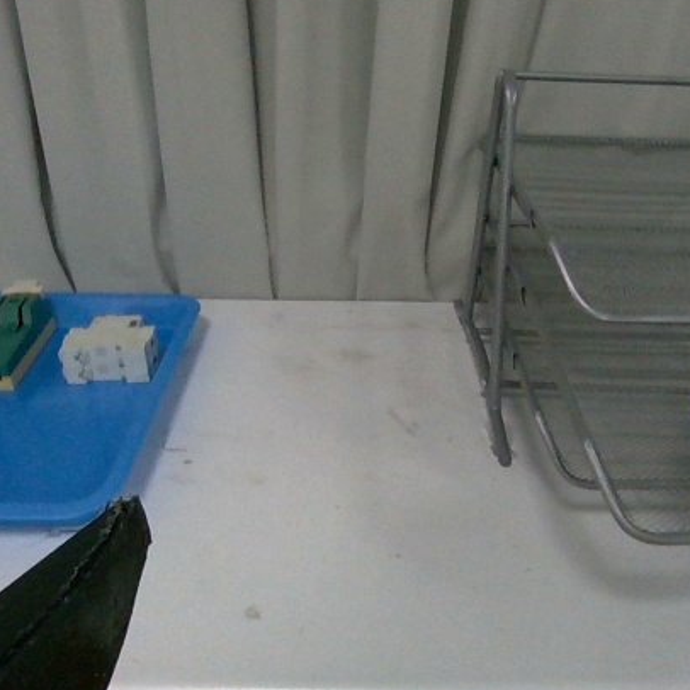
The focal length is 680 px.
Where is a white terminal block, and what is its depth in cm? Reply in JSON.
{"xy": [114, 347], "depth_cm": 60.9}
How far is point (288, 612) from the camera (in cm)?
40.5
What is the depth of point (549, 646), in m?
0.38
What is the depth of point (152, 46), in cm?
60.9
